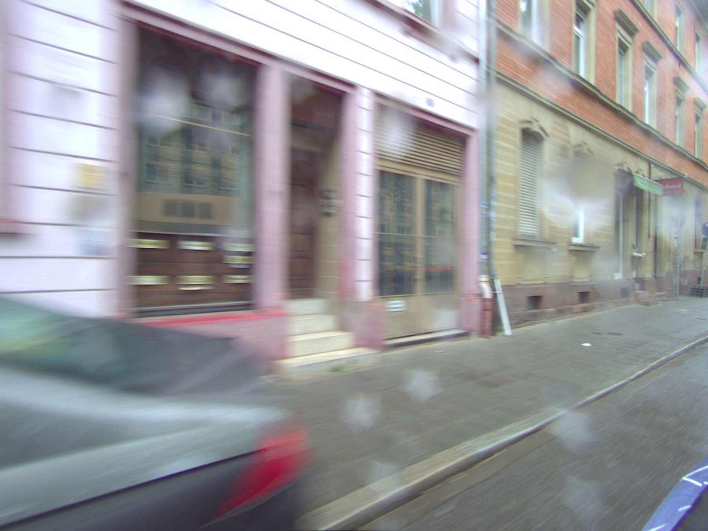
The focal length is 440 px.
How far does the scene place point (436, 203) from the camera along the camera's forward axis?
8178mm

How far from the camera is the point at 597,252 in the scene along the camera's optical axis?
11.3m

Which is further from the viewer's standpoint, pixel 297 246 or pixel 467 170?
pixel 467 170

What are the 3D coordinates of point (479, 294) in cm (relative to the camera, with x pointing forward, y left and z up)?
(769, -217, -47)

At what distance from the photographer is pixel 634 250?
13.3m

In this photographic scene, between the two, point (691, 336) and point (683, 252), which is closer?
point (691, 336)

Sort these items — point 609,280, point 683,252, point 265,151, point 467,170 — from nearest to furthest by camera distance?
point 265,151
point 467,170
point 609,280
point 683,252

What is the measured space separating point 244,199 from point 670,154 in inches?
657

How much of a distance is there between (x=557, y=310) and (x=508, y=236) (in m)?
2.42

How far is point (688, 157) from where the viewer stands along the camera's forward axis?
57.4 ft

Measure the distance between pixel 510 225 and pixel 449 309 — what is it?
7.38 ft

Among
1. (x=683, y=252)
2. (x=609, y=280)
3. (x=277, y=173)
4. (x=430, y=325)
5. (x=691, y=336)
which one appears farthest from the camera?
(x=683, y=252)

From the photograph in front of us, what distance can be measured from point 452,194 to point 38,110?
621cm

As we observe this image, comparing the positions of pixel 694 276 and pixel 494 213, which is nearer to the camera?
pixel 494 213

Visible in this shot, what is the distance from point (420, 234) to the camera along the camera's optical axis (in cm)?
696

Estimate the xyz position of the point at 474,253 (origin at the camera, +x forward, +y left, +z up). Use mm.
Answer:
(7657, -2078, 200)

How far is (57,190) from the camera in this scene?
141 inches

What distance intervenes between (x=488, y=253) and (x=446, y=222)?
0.92m

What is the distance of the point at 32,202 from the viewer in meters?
3.50

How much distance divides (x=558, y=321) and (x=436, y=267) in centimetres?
386

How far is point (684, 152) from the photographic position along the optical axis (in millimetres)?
17141

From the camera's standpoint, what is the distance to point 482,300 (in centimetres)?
763

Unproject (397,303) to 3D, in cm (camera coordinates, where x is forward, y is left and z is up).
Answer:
(661, -65, -55)
